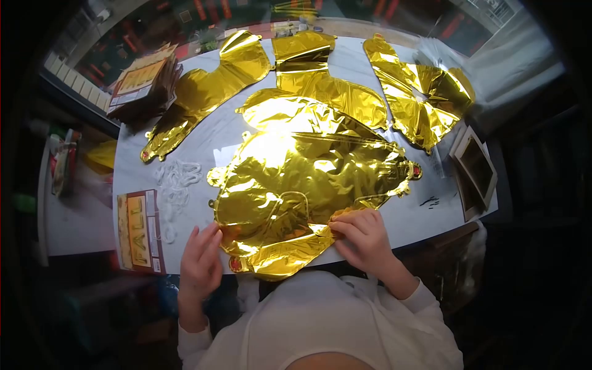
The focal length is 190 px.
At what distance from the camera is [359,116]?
0.379 meters

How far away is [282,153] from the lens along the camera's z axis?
362 millimetres

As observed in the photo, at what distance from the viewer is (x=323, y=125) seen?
1.194 feet

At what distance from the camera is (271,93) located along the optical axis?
375mm

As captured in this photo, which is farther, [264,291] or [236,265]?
[264,291]

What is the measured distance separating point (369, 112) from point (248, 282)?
56.1 cm

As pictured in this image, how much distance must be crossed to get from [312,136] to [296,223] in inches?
6.76

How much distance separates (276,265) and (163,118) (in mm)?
453

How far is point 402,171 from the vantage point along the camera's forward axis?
0.372m

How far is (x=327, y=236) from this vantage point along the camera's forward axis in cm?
34.7

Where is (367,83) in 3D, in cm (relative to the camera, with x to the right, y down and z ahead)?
(16.2, -28.3, 39.6)

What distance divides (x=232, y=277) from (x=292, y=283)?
1.270 feet

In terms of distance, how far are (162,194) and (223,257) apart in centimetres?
19.9

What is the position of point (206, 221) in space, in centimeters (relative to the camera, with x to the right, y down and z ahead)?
(-19.4, 5.0, 34.6)

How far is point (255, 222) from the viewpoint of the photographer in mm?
350

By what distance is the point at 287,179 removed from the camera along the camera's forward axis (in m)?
0.361

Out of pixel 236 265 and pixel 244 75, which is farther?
pixel 244 75

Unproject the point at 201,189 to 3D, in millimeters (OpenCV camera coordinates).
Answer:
(-206, -14, 350)

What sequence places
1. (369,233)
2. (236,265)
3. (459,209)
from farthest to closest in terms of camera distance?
(459,209) > (236,265) > (369,233)

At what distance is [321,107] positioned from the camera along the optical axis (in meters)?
0.364

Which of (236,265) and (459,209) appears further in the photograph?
(459,209)

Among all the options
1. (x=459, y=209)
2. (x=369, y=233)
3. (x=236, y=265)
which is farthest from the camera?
(x=459, y=209)

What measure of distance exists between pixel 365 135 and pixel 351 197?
0.138 metres
